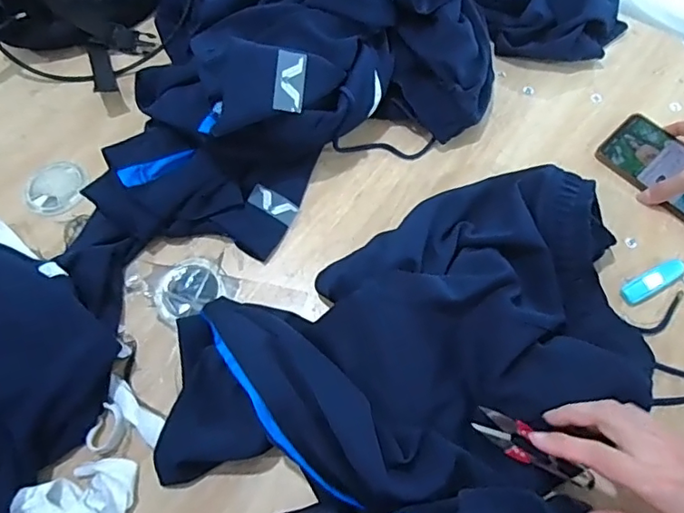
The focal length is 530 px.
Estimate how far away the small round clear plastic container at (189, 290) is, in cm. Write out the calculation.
Opposite edges: (153, 303), (221, 274)
Real size ~ 7.1 cm
Apparent size = sqrt((221 - 153)**2 + (303 - 274)**2) = 74 px
Depth = focal length * real size / apparent size = 530 * 7.1 / 74 = 50.9 cm
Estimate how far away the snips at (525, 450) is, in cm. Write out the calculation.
Opposite edges: (478, 410), (593, 487)
Real size ~ 11.0 cm
Apparent size = sqrt((593 - 478)**2 + (487 - 410)**2) = 138 px
Depth = focal length * real size / apparent size = 530 * 11.0 / 138 = 42.2 cm
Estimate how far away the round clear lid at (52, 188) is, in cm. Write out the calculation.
Opposite edges: (27, 184), (87, 184)
Real size ~ 6.3 cm
Apparent size = 87 - 27 = 60 px
Depth = focal length * real size / apparent size = 530 * 6.3 / 60 = 55.6 cm
